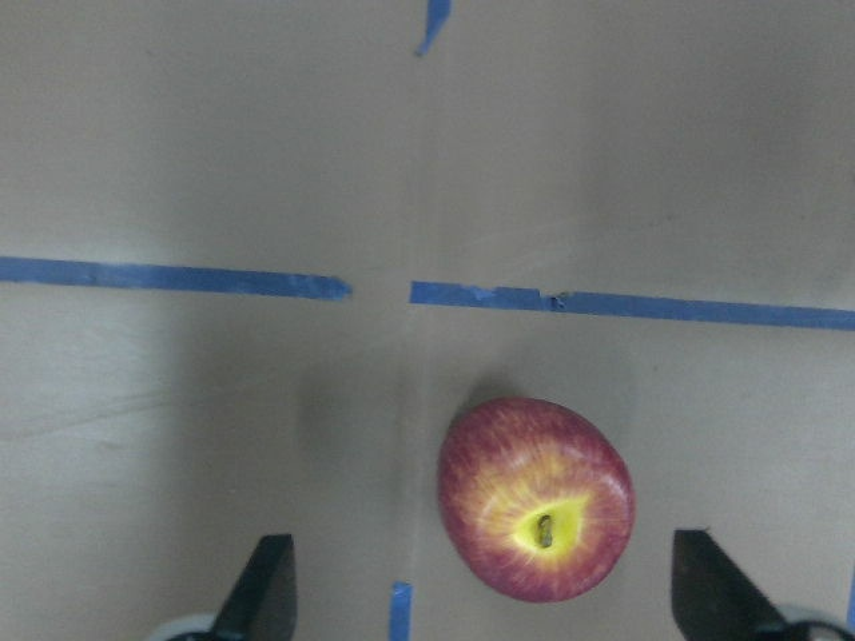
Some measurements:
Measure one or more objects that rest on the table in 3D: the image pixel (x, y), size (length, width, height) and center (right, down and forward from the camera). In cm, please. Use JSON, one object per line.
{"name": "red apple", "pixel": [535, 500], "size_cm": [7.1, 6.9, 6.4], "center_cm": [3.9, 6.7, 25.8]}

